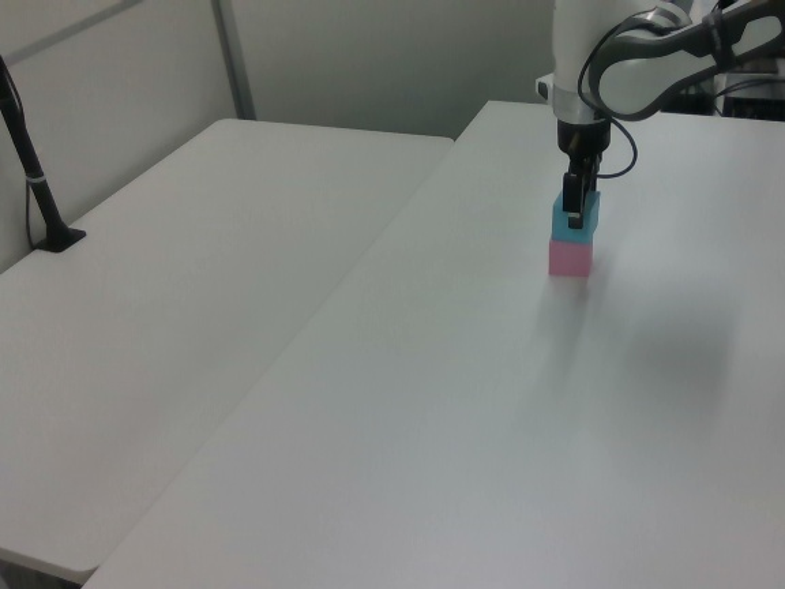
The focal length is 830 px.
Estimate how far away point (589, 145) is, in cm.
116.6
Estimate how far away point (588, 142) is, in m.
1.163
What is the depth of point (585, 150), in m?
1.172
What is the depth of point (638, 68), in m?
0.966
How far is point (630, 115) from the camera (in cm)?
100.9
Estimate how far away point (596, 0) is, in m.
1.028
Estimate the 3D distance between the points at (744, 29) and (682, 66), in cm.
7.5
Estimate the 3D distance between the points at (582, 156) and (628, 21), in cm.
20.1
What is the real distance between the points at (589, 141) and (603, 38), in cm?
14.9
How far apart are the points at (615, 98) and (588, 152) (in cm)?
18.0
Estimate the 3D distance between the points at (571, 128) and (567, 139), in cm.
2.1
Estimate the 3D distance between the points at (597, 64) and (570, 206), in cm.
24.7
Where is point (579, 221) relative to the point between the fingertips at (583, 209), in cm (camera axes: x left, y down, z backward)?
1.5, 2.5, 5.0
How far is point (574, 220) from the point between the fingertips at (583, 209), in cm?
5.9
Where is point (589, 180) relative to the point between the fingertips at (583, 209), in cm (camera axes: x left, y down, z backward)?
0.6, -3.1, 7.6
